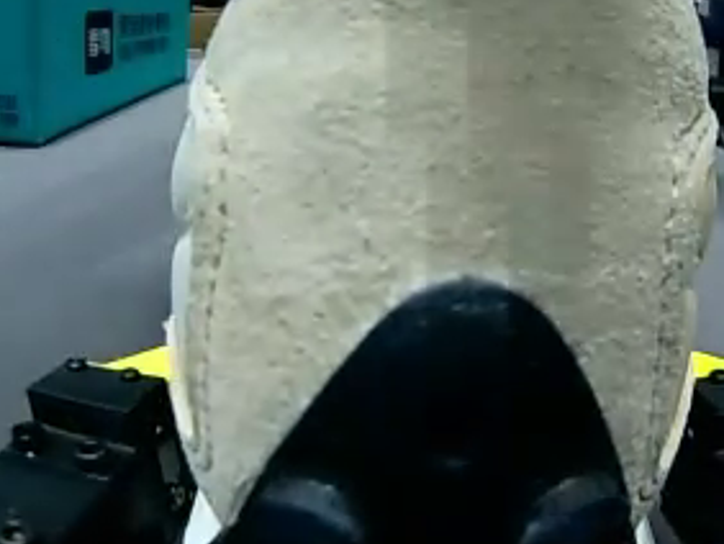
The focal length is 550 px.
### From where the camera is, is the spot at [111, 473] the more distant one compared to the spot at [147, 173]? Reply YES or NO.
NO

### Is the spot at [75, 383] nearer to the point the photo was taken from than the spot at [78, 26]? Reply YES or NO.
YES

### Can you tell how far the spot at [373, 422] is from the camera, in cm? Number only.
5.3

### How far is the spot at [332, 232] from me, looking through this camera, in cm? Number only.
5.4

### how far is it the spot at [147, 173] to the spot at [332, 232]
Report lengths in cm. Number only.
30.7

### Please tell me the depth of the spot at [427, 388] as seen from the camera. Report lengths in cm. Number only.
5.2

